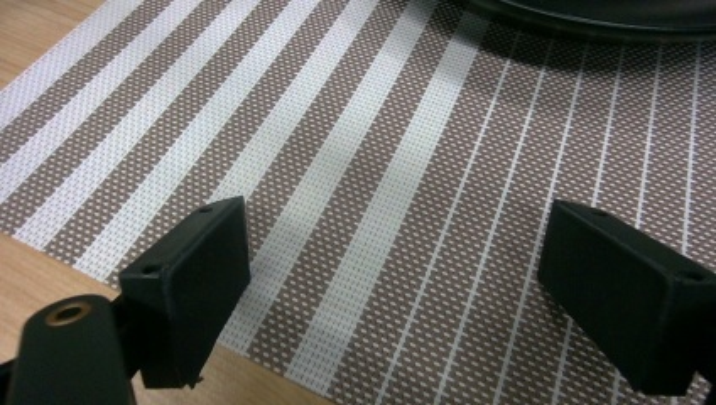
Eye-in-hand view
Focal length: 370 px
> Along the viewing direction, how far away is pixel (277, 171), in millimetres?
Around 116 mm.
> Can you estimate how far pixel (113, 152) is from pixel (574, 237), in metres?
0.135 m
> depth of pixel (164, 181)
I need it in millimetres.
Looks like 115 mm.
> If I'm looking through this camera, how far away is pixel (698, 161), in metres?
The camera is 0.116 m from pixel (698, 161).
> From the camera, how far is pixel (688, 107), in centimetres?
The depth is 12.5 cm.
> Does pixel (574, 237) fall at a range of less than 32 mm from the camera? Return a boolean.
false
